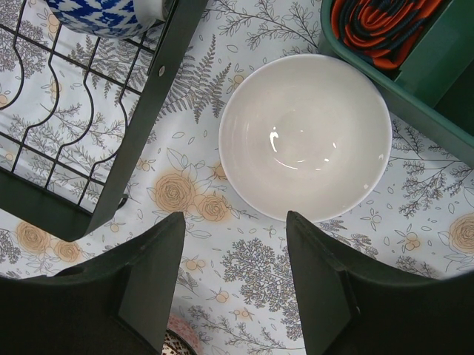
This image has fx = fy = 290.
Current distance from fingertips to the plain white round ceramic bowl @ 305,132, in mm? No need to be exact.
Something like 141 millimetres.
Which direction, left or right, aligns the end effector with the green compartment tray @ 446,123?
The answer is right.
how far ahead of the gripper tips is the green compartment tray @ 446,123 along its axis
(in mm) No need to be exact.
53 millimetres along the approach axis.
